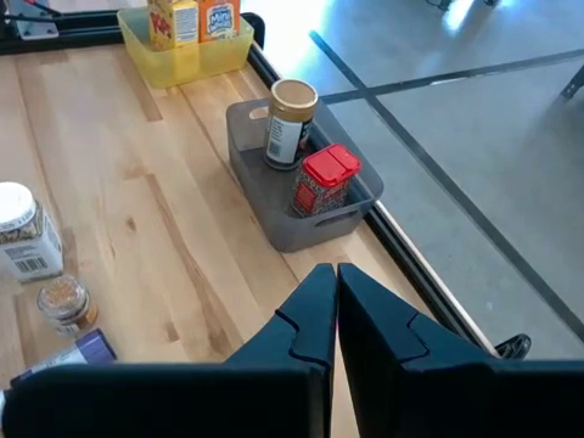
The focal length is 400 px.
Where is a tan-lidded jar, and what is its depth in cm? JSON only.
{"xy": [296, 96], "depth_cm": 48.4}
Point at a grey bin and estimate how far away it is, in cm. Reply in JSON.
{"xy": [296, 232], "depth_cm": 44.8}
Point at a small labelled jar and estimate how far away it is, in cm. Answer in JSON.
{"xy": [68, 309], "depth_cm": 34.5}
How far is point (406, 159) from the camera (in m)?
1.967
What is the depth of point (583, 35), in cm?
332.2
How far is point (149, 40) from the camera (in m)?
0.645
